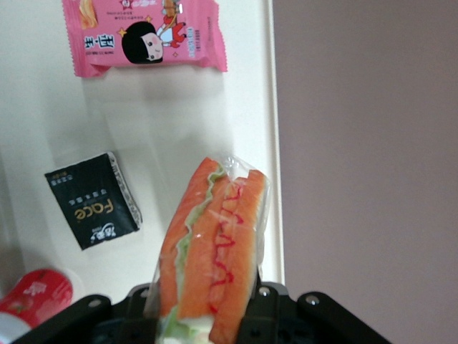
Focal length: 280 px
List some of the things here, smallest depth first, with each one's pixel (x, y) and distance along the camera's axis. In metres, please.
1. pink snack package: [103, 34]; 0.202 m
2. black snack packet: [94, 196]; 0.227 m
3. red can: [41, 294]; 0.230 m

